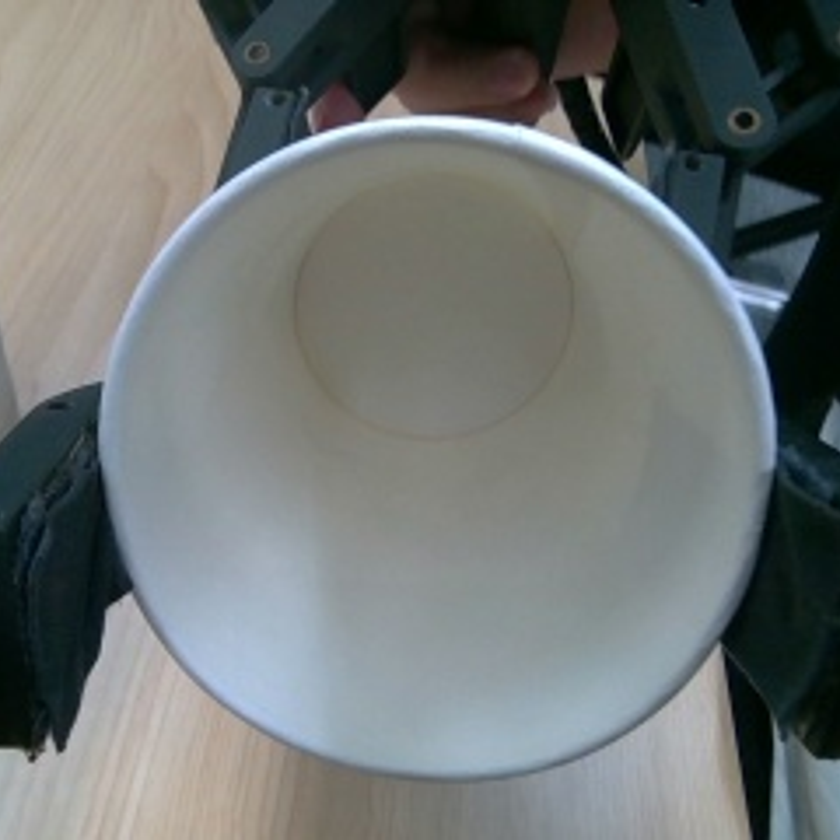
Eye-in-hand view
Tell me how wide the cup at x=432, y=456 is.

I'd put it at 0.073 metres.

